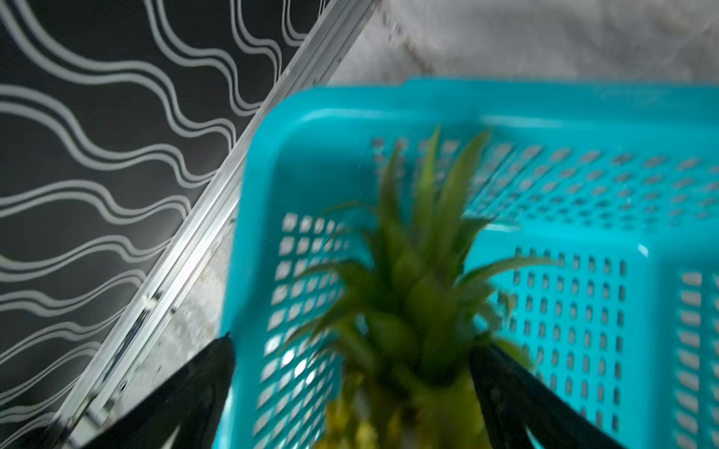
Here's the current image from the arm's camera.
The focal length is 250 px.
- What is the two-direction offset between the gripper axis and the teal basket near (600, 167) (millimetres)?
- right 105 millimetres / up 56 millimetres
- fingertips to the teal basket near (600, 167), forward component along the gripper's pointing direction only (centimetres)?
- 4.1 centimetres
